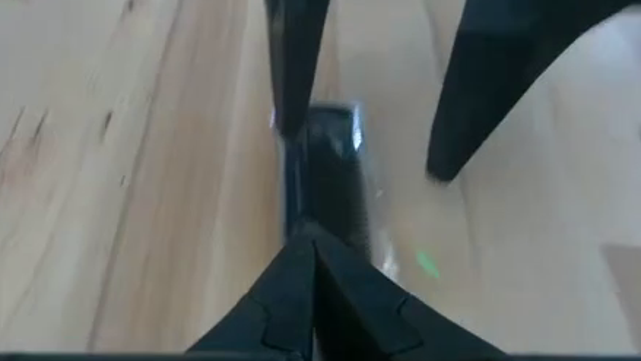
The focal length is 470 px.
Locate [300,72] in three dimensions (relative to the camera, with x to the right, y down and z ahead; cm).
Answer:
(-0.6, -3.1, 13.4)

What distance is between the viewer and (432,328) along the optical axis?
6.6cm

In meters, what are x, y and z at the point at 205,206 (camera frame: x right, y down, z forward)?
(-0.041, 0.009, 0.166)

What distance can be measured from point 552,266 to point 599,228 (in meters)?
0.025

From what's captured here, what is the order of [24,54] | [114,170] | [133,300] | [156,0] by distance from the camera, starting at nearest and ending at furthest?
1. [133,300]
2. [114,170]
3. [24,54]
4. [156,0]

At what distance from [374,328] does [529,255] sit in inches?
4.71

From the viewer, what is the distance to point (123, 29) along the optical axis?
213 millimetres

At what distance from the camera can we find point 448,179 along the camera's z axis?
16.0 centimetres

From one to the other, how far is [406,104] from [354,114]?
2.3 centimetres

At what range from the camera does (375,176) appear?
7.04 inches

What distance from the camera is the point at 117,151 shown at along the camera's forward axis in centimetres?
17.6

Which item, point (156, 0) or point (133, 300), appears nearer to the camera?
point (133, 300)

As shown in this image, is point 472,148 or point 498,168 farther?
point 498,168

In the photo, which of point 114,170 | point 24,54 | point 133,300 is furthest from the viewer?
point 24,54

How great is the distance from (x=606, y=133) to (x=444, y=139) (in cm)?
8.2

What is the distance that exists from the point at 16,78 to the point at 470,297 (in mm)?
200

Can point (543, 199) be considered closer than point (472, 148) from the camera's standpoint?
No

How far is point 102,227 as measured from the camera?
158 millimetres

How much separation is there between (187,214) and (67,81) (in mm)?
88

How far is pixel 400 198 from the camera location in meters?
0.175

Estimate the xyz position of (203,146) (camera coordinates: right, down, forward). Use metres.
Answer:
(-0.046, -0.013, 0.180)

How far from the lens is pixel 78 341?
138 mm

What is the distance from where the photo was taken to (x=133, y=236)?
158 millimetres
